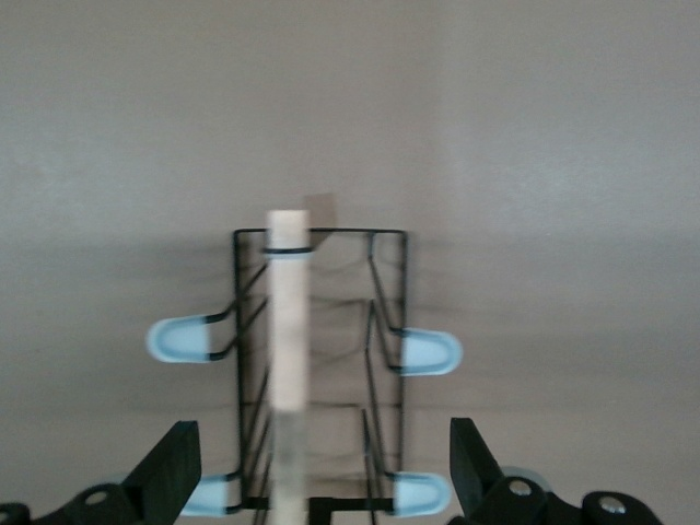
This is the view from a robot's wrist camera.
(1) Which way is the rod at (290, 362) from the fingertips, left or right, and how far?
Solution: About 1.5 centimeters left, I think.
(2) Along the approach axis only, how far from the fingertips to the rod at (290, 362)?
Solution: That'd be 0.9 centimeters.
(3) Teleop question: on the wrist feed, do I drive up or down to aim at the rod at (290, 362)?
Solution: Up, in its own frame.
